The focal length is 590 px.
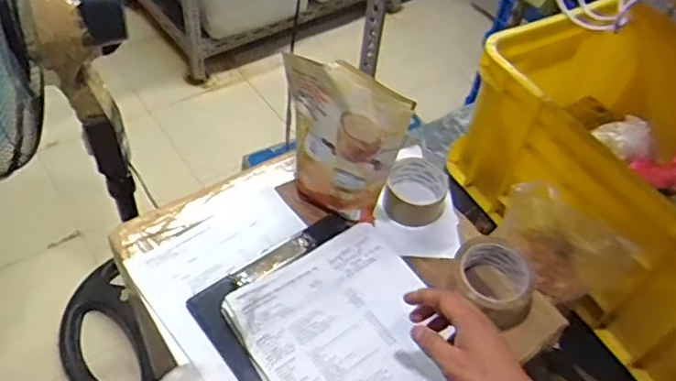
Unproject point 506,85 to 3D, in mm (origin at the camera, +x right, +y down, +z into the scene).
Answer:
(241, -150, 848)

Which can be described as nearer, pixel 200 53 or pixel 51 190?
pixel 51 190

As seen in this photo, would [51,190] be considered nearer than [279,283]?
No

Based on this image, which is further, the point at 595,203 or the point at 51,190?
the point at 51,190

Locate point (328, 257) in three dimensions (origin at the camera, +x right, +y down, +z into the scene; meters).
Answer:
(-0.012, 0.085, 0.748)

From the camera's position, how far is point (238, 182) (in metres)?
0.83

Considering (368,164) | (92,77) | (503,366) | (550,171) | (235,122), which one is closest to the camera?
(503,366)

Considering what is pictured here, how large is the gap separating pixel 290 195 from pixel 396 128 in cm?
21.1

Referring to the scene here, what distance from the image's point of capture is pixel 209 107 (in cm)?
227.3

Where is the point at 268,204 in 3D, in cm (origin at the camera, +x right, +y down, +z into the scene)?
(-9.3, 1.9, 79.8)

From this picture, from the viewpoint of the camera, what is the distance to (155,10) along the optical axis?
7.943 ft

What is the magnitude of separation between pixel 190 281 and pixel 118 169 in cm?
46.1

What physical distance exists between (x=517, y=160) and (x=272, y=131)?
1498 millimetres

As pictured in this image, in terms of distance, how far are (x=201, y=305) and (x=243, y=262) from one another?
76 millimetres

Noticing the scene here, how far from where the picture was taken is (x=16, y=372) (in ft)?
5.05

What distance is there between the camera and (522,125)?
2.798 ft

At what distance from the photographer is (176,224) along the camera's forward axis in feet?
2.53

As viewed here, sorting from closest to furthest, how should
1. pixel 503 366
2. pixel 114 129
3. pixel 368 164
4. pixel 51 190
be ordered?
1. pixel 503 366
2. pixel 368 164
3. pixel 114 129
4. pixel 51 190

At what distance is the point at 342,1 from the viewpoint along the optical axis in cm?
252.3

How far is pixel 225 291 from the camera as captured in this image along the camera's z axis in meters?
0.72

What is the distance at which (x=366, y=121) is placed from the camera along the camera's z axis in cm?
67.5

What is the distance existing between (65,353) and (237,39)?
4.237 feet

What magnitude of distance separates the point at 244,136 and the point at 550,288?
1601mm
